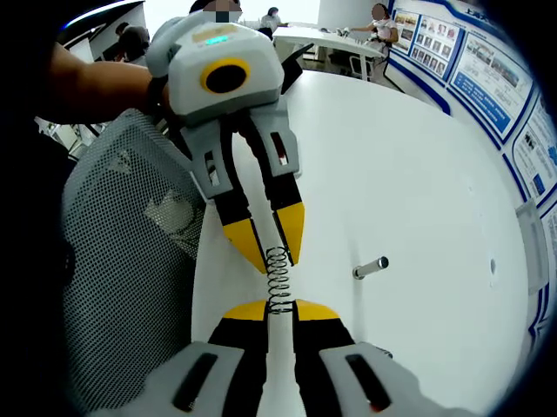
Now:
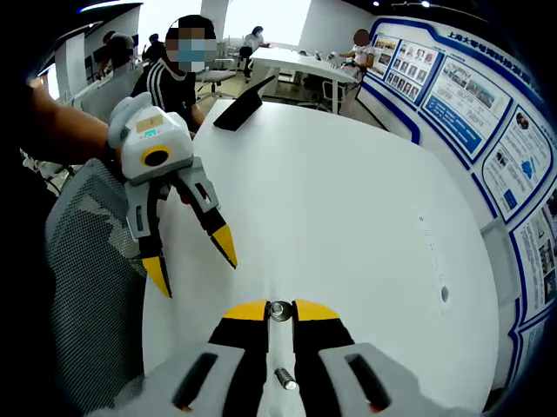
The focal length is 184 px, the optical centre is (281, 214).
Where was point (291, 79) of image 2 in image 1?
[316, 57]
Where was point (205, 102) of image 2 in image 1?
hidden
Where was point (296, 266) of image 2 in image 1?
[372, 227]
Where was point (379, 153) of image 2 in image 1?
[424, 122]
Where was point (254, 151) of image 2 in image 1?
[308, 113]
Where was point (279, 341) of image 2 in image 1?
[360, 314]
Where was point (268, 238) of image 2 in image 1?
[341, 197]
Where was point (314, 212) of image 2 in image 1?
[381, 173]
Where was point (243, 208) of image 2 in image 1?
[308, 167]
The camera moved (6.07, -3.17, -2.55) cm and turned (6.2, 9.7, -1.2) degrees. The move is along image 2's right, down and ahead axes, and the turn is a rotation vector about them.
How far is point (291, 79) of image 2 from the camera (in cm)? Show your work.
In image 1: (316, 57)
Lens distortion: too large to triangulate
Depth ≈ 311.1 cm
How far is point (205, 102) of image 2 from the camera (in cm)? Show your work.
In image 1: hidden, so can't triangulate
Depth ≈ 198.7 cm
